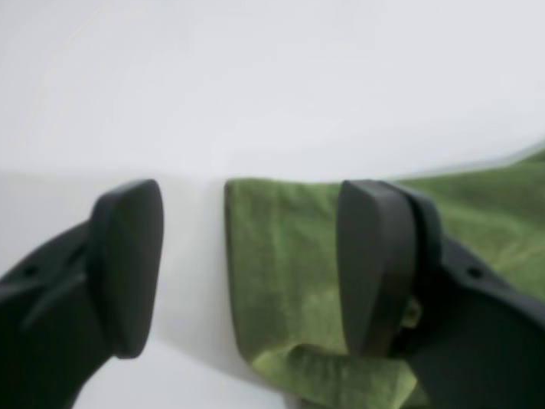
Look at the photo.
Can you tell me which is farther away, point (x=42, y=296) or point (x=159, y=374)? Answer: Point (x=159, y=374).
Is point (x=263, y=21) out past 11cm from the camera? Yes or no? Answer: Yes.
Less than 9.9cm from the camera: is that where point (x=305, y=358) is? Yes or no? Answer: No.
Determine the distance from point (x=42, y=296) to point (x=525, y=56). (Unit: cm) Answer: Around 16.5cm.
how about point (x=3, y=194), is it farther than 30cm from the camera
Yes or no? Answer: No.
How distant is point (x=181, y=407) from point (x=3, y=194) in cm? Answer: Around 9.8cm.
Please give distance of point (x=159, y=374) from point (x=263, y=21). (Unit: cm) Answer: Around 12.9cm.
How far off is point (x=525, y=56) from whoever took this picture in cm? Answer: Around 15.0cm.
